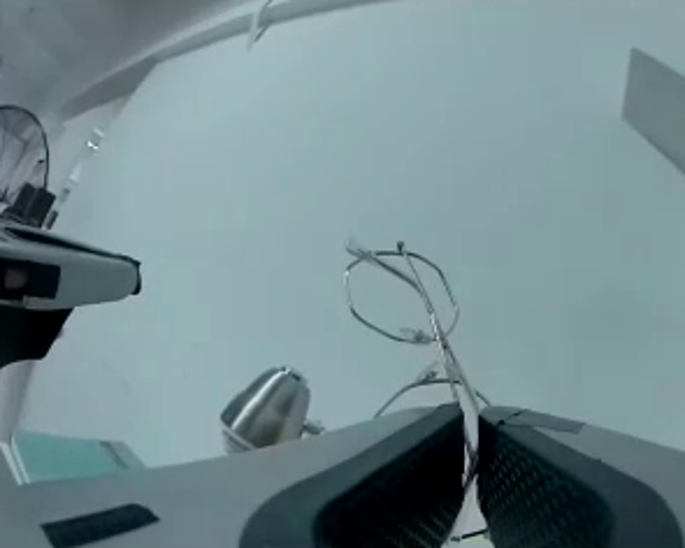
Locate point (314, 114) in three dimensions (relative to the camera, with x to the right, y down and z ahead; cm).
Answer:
(-8.0, -36.3, 79.3)

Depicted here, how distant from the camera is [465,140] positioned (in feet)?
1.779

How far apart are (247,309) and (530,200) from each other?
1.700 ft

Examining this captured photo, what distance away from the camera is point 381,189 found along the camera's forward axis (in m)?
0.598

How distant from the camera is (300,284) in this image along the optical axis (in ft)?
2.025

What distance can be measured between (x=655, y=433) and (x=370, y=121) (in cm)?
70.7

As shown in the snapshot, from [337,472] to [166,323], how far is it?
81.7 centimetres

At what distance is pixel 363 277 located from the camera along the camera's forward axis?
0.553m

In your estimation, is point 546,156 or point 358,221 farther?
point 358,221

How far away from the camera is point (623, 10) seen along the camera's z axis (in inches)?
17.87

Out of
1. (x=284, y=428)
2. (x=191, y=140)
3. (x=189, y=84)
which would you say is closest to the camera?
(x=284, y=428)

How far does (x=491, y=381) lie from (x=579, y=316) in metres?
0.137

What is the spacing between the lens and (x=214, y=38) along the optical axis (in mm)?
1439

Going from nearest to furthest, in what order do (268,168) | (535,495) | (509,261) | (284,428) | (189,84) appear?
1. (535,495)
2. (284,428)
3. (509,261)
4. (268,168)
5. (189,84)

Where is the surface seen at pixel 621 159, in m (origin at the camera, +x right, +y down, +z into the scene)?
(0.395, -0.166, 0.380)

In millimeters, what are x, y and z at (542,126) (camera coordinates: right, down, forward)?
(312, -242, 471)

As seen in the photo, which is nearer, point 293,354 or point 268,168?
point 293,354

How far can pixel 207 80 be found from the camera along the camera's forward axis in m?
1.260

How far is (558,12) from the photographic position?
0.542 m

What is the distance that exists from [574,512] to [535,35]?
80.8 cm

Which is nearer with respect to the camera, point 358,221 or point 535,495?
point 535,495

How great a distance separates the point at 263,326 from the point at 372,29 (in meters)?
0.804

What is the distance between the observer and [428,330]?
1.527ft
